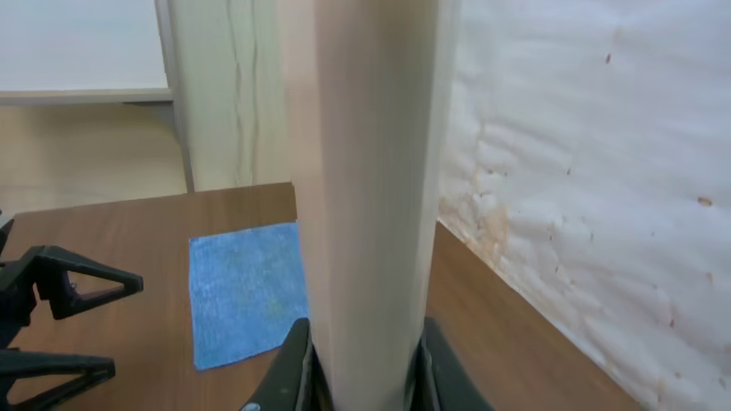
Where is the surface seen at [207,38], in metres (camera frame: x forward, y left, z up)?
(1.238, 0.517, 0.566)

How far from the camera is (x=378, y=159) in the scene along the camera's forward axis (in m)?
0.056

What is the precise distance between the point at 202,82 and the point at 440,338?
4.683 ft

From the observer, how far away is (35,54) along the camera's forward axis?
1.059 m

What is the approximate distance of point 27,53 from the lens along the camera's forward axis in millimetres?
1051

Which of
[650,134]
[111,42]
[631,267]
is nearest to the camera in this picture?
[650,134]

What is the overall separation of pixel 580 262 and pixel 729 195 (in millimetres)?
183

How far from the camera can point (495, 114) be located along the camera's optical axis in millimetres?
627

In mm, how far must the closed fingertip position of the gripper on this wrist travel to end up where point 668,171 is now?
463

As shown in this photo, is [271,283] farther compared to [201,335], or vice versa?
[271,283]

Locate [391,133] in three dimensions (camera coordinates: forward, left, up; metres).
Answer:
(0.054, -0.004, 0.011)

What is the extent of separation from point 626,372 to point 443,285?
26.5cm

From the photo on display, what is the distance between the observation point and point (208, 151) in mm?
1428

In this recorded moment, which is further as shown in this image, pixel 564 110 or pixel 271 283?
pixel 271 283

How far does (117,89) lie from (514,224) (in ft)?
4.088

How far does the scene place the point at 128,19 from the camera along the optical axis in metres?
1.112

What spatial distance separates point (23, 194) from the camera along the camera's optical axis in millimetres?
1238

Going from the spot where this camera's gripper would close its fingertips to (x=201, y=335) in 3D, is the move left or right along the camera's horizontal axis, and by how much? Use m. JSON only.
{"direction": "left", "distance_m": 0.216}

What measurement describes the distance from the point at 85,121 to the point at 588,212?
143.3 centimetres

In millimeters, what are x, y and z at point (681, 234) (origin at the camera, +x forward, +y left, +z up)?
(403, -346, -29)

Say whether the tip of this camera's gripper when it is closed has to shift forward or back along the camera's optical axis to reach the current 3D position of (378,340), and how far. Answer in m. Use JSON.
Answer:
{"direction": "back", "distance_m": 0.028}

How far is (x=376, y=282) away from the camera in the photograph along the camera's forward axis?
2.58 inches

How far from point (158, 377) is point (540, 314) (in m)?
0.540

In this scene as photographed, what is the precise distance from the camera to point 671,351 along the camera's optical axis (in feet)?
1.386

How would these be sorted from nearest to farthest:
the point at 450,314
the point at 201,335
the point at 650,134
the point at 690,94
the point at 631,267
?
the point at 690,94
the point at 650,134
the point at 631,267
the point at 201,335
the point at 450,314

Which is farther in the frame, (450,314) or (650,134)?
(450,314)

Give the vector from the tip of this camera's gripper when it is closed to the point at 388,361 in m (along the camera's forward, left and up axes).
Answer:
(-0.024, -0.005, 0.000)
